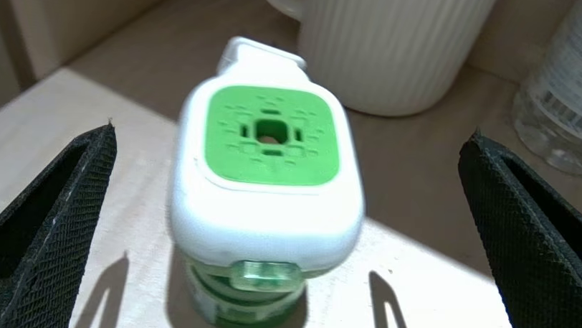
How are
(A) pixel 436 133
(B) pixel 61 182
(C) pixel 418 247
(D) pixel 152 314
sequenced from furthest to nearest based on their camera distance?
(A) pixel 436 133
(C) pixel 418 247
(D) pixel 152 314
(B) pixel 61 182

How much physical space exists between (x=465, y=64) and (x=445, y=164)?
9.2 centimetres

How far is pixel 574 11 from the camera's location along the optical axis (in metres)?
0.223

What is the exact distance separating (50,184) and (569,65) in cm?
22.5

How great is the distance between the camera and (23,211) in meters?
0.084

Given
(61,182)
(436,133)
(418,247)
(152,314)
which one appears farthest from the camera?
(436,133)

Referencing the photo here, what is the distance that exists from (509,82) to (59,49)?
25.9 cm

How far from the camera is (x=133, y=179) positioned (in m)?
0.199

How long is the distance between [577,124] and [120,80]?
22.6 centimetres

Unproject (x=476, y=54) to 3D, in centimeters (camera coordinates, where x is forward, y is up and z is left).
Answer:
(29.2, 6.7, -11.2)

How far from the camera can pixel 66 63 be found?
0.793 feet

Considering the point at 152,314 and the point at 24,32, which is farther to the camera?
the point at 24,32

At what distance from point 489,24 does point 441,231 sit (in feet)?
0.450

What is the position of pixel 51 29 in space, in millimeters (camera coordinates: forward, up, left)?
(222, 68, 121)

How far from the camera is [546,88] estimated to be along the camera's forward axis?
9.36 inches

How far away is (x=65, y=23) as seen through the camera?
0.229m

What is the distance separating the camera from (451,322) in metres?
0.178

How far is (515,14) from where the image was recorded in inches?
10.50

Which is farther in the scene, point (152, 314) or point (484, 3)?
point (484, 3)

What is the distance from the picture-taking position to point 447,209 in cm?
21.7

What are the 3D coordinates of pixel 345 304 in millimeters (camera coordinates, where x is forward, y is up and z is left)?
(177, -53, -20)

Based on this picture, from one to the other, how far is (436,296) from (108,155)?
5.35 inches

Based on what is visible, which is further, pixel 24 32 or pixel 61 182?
pixel 24 32
